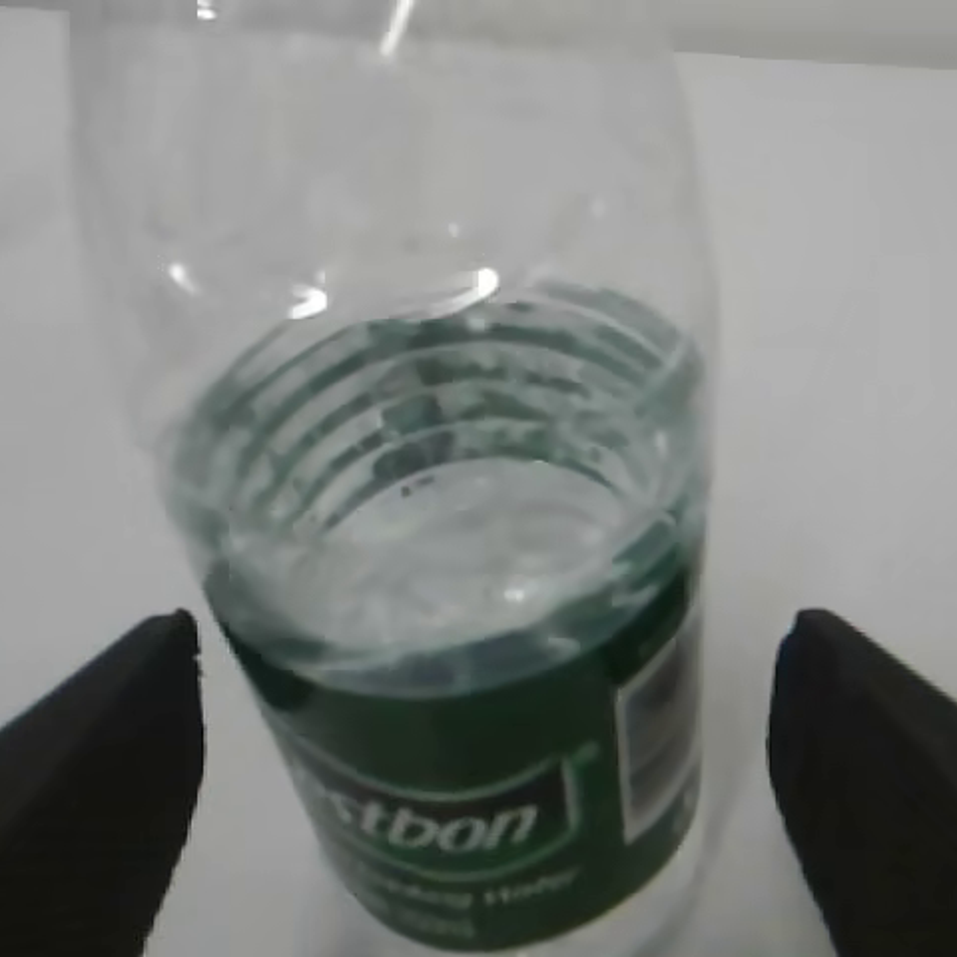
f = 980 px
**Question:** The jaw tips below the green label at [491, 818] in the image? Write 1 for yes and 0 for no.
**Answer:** 0

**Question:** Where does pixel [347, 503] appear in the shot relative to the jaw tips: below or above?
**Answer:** above

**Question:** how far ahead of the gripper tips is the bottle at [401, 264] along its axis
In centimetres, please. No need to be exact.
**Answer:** 21cm

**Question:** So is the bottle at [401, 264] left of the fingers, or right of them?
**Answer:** left

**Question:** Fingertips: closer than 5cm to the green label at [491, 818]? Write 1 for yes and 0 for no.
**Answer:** 1

